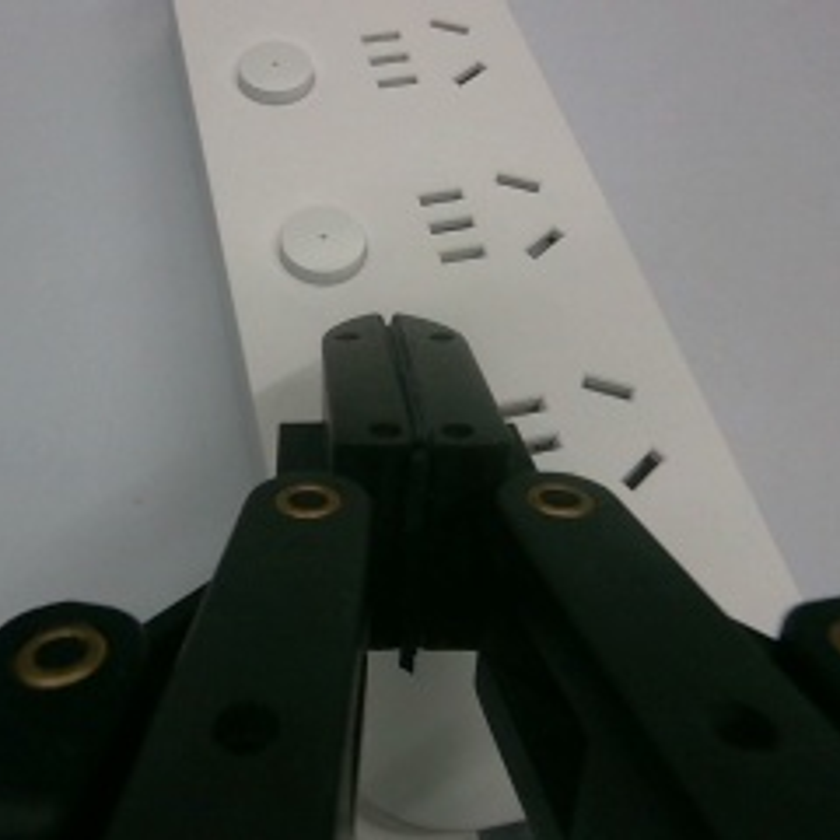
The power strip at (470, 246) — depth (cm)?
13.0 centimetres.
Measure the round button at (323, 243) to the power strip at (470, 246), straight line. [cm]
2.5 centimetres.
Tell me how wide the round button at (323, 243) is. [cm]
1.5 centimetres.
